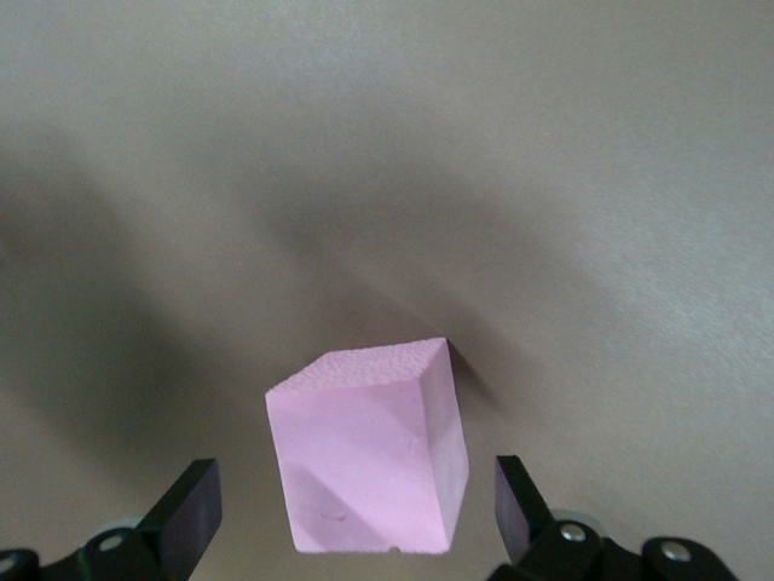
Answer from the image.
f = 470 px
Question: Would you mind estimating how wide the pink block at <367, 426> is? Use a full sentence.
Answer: To fit around the pink block at <367, 426>, the fingers should spread 0.074 m.

